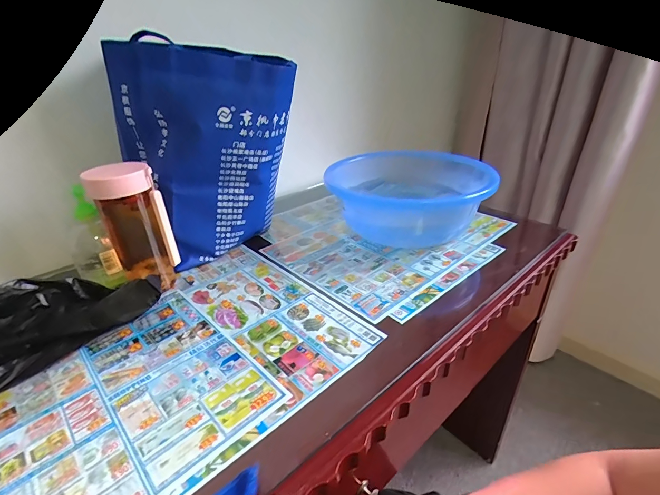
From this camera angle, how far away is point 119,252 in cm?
53.1

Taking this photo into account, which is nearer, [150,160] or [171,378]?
[171,378]

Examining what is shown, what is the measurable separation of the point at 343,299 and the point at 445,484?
0.779 m

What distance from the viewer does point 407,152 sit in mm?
794

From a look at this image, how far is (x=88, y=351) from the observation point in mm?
458

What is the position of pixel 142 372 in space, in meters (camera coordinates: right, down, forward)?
(-0.226, 0.150, 0.424)

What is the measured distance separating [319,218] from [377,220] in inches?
7.98

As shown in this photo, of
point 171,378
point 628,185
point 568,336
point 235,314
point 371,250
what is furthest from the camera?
point 568,336

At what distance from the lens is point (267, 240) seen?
70.8 centimetres

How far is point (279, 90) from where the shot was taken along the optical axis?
0.539 metres

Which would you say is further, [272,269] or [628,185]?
[628,185]

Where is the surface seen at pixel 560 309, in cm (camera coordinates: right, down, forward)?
(88.8, 23.9, 135.9)

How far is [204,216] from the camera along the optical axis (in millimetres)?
593

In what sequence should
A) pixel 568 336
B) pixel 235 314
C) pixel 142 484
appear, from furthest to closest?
1. pixel 568 336
2. pixel 235 314
3. pixel 142 484

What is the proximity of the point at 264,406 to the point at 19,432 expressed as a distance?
24.9 cm

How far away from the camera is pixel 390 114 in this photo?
104.5 cm

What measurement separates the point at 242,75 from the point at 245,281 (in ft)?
1.027

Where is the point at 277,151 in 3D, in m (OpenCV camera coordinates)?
(-0.091, -0.165, 0.609)

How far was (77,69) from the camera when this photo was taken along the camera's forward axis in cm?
70.4

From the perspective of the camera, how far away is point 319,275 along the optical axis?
0.590 meters

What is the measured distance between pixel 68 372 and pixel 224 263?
0.908 ft

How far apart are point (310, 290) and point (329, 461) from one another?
0.263m

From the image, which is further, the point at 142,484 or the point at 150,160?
the point at 150,160
